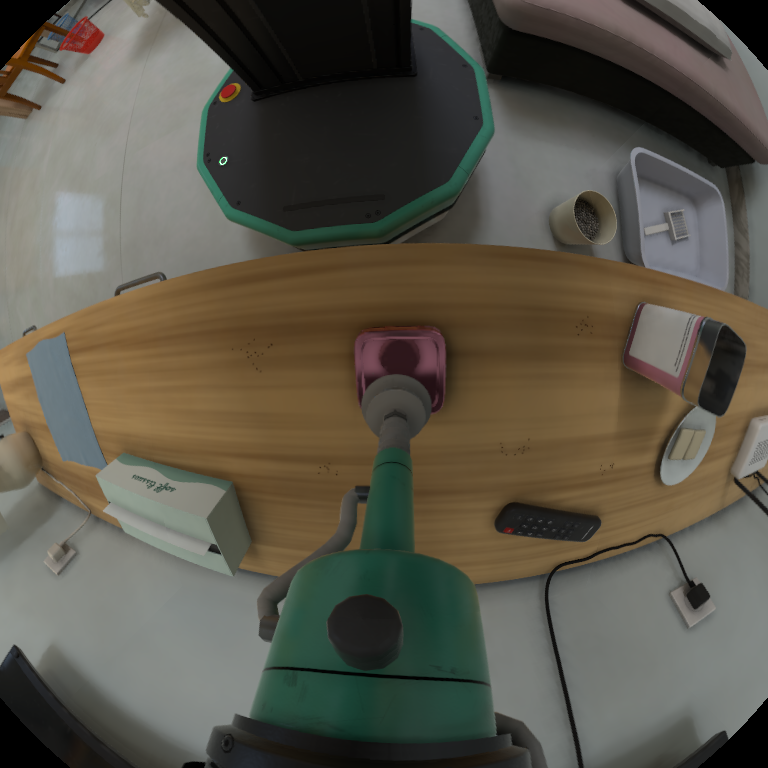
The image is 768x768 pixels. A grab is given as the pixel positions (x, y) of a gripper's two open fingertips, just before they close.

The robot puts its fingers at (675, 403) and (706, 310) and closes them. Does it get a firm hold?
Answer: Yes

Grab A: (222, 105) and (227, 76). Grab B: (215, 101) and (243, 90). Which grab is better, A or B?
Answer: B

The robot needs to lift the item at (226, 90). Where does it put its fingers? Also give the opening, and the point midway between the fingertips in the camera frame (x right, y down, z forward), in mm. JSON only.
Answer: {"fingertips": [[215, 100], [244, 85]], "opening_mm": 66, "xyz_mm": [-291, -549, 314]}

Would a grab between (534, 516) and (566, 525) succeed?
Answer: No

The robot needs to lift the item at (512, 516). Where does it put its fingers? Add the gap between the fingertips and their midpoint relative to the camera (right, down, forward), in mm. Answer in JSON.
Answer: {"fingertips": [[524, 541], [568, 496]], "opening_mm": 87, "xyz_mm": [209, 176, 318]}

